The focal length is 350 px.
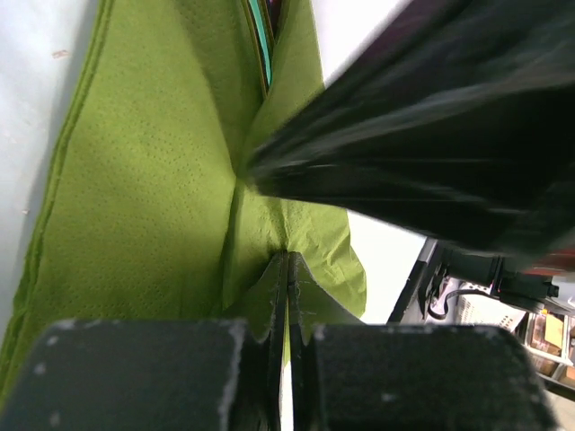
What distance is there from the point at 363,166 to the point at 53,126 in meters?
0.073

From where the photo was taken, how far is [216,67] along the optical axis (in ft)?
0.332

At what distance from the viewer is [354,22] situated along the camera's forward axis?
0.537 feet

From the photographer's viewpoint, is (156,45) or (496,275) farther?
(496,275)

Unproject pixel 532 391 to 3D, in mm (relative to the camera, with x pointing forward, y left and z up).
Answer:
(31, -21, -15)

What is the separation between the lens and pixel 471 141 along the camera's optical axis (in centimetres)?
8.2

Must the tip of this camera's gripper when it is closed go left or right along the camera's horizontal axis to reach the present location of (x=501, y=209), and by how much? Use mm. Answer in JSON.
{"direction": "right", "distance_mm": 58}

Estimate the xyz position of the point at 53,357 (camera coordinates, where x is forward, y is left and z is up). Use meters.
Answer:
(0.032, 0.022, -0.013)

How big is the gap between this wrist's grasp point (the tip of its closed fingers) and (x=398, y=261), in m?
0.208

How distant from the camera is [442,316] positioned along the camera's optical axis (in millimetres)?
497

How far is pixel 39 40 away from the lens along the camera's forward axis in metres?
0.068

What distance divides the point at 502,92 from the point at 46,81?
0.088m

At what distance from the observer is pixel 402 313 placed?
0.377 metres

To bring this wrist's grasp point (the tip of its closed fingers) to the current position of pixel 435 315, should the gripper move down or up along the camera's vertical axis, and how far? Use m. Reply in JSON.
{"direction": "down", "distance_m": 0.115}

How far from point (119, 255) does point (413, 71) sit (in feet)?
0.272

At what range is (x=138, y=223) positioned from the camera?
9.1 cm

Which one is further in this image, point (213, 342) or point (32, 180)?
point (32, 180)

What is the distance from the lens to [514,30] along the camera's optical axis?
0.060 m

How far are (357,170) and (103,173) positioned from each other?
6.4cm

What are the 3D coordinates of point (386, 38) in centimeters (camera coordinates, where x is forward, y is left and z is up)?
(8.6, -2.4, 4.4)

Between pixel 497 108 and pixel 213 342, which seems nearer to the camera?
pixel 213 342

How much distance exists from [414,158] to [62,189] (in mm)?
82

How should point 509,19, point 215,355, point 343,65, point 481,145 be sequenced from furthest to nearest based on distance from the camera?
point 343,65 → point 481,145 → point 509,19 → point 215,355

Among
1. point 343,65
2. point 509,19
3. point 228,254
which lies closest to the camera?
point 509,19

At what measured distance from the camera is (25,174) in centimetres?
7.0

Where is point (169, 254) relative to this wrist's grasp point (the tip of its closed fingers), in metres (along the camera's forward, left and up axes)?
(-0.048, 0.033, 0.007)
